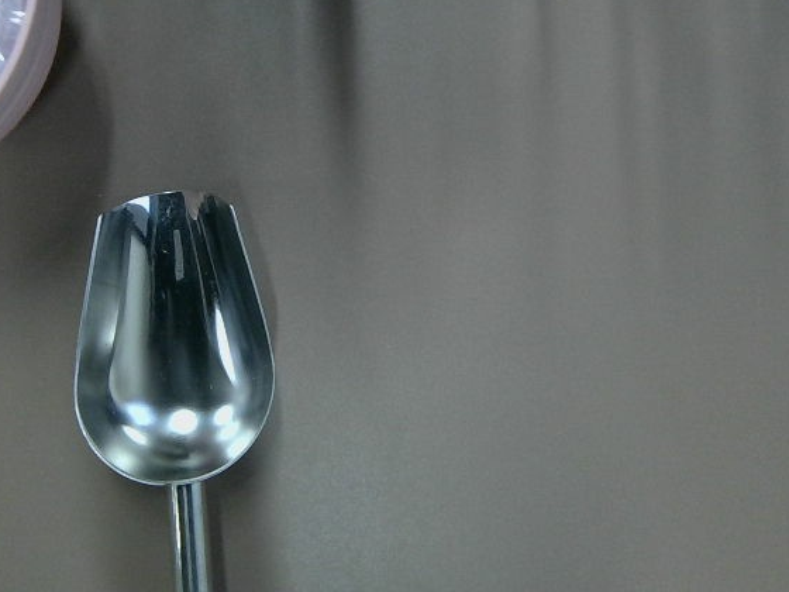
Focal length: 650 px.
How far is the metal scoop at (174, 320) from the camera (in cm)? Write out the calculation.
Actual span ≈ 18.1 cm
Opposite edges: (174, 192), (174, 549)
Span in pixels = 549 - 192 = 357 px
Distance from the camera = focal length · actual span / span in pixels = 650 · 18.1 / 357 = 33.0 cm
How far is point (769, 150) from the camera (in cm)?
37.0
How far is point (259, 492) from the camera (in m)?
0.36
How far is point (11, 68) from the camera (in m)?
0.27
